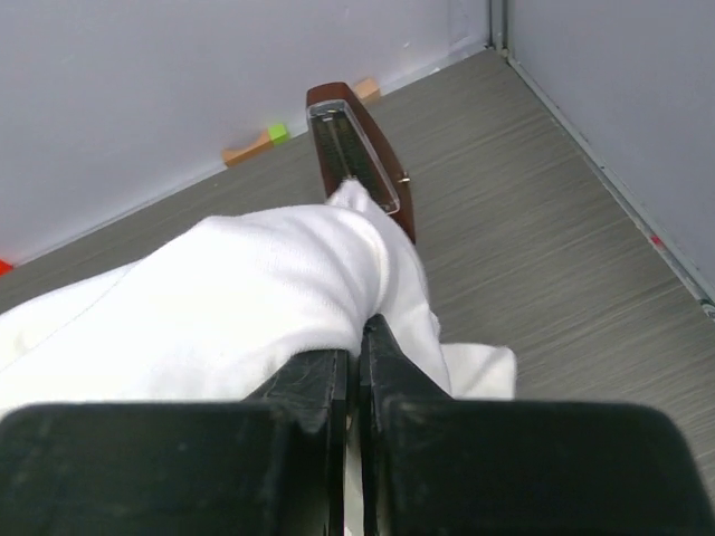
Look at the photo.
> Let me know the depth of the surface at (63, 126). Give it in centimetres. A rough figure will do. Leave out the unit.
60
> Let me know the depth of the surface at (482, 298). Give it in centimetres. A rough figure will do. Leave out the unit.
51
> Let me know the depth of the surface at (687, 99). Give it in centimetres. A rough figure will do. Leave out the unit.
41
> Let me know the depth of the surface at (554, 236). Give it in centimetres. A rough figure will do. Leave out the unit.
53
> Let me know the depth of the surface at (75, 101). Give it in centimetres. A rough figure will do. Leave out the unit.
58
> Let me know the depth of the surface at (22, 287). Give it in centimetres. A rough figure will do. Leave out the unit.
69
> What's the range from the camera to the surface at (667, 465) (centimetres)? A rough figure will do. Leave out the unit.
3
